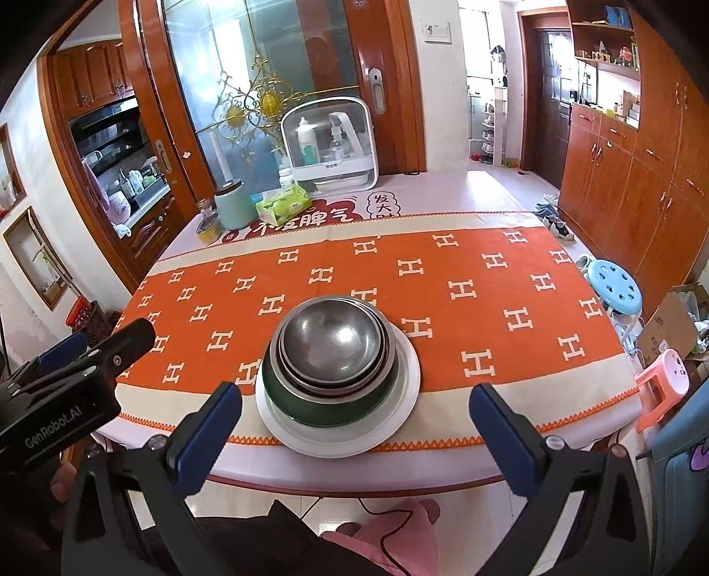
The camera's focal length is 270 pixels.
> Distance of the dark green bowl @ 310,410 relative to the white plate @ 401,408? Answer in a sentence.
distance from the white plate @ 401,408 to the dark green bowl @ 310,410 is roughly 10.9 cm
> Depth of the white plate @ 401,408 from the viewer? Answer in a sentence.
Seen from the camera, the white plate @ 401,408 lies at a depth of 31.0 cm.
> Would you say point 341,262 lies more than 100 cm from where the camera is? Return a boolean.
False
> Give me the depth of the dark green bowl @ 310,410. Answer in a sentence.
From where the picture was taken, the dark green bowl @ 310,410 is about 28.6 cm away.
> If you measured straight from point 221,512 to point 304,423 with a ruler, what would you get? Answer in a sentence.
The Euclidean distance from point 221,512 to point 304,423 measures 100.9 cm.
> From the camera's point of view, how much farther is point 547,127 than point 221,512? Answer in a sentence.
The difference in camera distance, point 547,127 minus point 221,512, is 119.7 cm.
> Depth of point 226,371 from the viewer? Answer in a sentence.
The image puts point 226,371 at a depth of 40.2 cm.
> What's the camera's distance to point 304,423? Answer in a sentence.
Judging by eye, point 304,423 is 29.8 cm from the camera.
